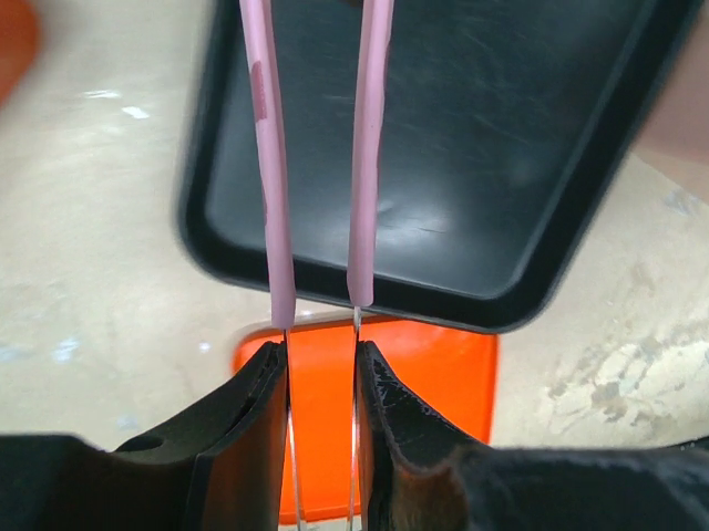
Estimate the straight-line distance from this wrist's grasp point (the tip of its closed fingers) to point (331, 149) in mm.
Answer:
157

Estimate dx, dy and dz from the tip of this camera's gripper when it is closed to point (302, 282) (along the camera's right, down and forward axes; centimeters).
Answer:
(-2.2, -1.6, 14.0)

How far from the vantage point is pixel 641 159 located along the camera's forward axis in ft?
1.018

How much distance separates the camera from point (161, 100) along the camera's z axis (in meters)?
0.250

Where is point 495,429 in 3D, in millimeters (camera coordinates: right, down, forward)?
(117, 136, 392)

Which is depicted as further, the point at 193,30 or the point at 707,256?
the point at 707,256

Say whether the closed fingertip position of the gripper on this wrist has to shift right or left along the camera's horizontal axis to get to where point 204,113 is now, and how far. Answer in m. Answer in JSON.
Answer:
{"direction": "left", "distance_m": 0.065}

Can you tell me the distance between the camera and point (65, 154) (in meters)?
0.253

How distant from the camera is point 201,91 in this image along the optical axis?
227 mm

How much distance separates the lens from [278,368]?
0.115 meters

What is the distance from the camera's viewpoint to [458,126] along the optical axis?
280 mm

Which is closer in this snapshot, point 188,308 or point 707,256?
point 188,308

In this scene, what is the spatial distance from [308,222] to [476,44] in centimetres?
13.8

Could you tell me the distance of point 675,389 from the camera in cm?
40.7

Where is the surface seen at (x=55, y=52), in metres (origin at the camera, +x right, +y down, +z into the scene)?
(-0.148, -0.106, 0.232)

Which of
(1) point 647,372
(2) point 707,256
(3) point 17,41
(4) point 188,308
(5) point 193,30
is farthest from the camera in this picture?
(1) point 647,372

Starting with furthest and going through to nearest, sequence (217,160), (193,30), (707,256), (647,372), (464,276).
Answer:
(647,372) > (707,256) > (464,276) > (217,160) > (193,30)

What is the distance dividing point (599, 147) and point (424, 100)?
11.2cm

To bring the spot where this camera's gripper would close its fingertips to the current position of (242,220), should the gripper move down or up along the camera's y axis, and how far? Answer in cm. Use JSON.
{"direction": "up", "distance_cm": 5.3}

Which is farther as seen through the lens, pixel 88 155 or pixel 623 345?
pixel 623 345

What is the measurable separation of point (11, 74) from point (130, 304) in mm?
139

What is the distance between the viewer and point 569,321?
14.01 inches

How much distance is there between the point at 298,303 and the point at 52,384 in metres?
0.172

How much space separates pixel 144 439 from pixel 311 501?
36.0 centimetres

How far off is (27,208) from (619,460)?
0.308 m

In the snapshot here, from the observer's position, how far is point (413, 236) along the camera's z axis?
30.5 cm

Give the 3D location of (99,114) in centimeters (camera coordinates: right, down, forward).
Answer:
(-13.4, -7.9, 24.7)
